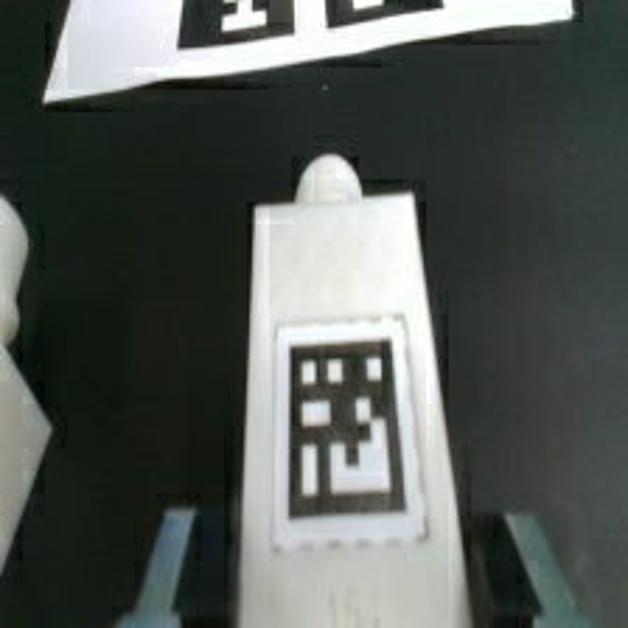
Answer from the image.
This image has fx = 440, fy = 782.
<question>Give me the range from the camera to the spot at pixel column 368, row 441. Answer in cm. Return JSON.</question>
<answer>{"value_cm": 6.9}</answer>
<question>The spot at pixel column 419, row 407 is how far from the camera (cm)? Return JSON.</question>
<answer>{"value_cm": 7.1}</answer>
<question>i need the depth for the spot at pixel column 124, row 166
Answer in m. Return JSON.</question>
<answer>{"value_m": 0.159}</answer>
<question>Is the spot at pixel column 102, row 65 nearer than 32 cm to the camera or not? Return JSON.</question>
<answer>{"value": true}</answer>
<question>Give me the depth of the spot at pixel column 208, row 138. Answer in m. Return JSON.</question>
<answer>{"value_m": 0.163}</answer>
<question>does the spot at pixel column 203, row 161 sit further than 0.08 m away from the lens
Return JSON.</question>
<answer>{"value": true}</answer>
